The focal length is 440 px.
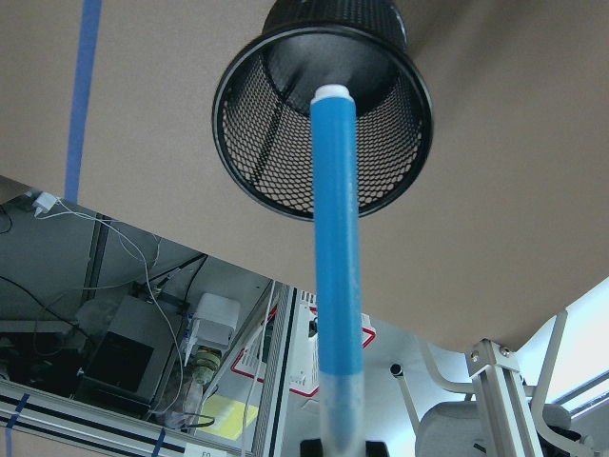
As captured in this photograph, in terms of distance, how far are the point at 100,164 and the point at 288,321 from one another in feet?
3.177

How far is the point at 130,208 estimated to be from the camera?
0.355m

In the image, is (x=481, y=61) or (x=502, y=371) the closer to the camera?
(x=481, y=61)

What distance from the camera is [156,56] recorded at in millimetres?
266

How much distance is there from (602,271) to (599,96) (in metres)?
0.160

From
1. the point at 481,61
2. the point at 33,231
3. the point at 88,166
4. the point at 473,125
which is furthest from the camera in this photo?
the point at 33,231

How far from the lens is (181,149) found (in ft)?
1.022

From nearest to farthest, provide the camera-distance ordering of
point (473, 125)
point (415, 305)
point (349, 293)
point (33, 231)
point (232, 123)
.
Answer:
1. point (349, 293)
2. point (232, 123)
3. point (473, 125)
4. point (415, 305)
5. point (33, 231)

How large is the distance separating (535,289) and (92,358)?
1333 millimetres

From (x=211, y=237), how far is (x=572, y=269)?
29.4cm

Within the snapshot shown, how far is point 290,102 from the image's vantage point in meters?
0.279

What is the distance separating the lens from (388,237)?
0.347 m

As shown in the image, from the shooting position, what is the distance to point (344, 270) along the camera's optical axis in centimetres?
13.0

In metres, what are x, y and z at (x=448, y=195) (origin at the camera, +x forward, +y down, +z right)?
(0.315, -0.022, 0.103)

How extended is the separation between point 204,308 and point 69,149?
1.366 meters

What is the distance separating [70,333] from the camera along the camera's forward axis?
1.862 m

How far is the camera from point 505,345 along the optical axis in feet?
1.385

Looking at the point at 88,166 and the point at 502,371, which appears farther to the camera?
the point at 502,371

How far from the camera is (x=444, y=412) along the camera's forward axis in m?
1.369

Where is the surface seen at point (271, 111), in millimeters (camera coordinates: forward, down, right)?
(258, -68, -19)

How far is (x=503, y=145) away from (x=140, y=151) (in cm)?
24.9

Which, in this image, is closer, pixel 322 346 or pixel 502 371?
pixel 322 346

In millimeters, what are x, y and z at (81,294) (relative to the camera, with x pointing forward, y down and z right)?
(1733, 268, -882)
